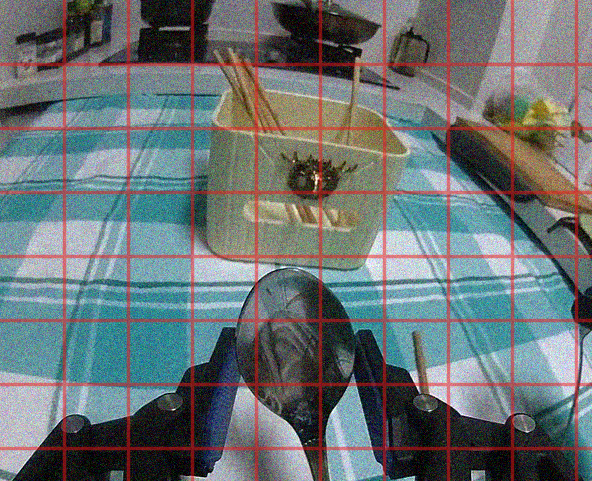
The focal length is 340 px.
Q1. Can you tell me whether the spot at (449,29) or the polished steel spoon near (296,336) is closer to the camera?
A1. Pretty sure it's the polished steel spoon near (296,336).

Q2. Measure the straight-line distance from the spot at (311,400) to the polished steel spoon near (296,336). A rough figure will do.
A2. Roughly 0.02m.

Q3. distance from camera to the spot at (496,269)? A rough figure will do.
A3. I'd say 0.37m.

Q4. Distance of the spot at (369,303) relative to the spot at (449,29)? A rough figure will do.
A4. I get 1.07m.

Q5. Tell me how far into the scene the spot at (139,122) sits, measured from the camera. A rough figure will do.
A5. 0.51m, roughly.

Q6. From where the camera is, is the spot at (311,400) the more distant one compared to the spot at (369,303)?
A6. nope

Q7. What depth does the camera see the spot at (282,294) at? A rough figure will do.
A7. About 0.11m.

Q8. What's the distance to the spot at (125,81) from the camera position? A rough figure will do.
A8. Looks like 0.57m.

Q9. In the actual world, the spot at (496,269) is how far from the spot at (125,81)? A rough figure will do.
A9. Best guess: 0.72m.

